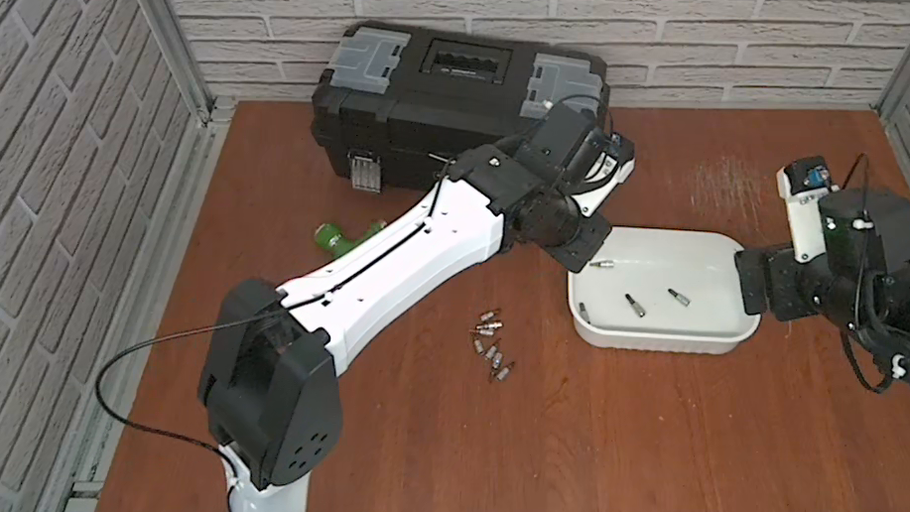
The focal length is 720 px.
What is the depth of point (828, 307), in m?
0.60
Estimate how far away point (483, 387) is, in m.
0.92
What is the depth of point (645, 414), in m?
0.90
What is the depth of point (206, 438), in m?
0.87
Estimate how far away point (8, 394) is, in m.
0.79
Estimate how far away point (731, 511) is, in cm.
82.9
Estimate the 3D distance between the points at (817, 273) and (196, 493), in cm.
72.2
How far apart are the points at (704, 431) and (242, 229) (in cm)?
70.2
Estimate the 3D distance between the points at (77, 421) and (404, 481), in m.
0.45
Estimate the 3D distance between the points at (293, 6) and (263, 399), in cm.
77.3
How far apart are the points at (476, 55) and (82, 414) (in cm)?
71.1
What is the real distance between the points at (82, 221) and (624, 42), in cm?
82.4
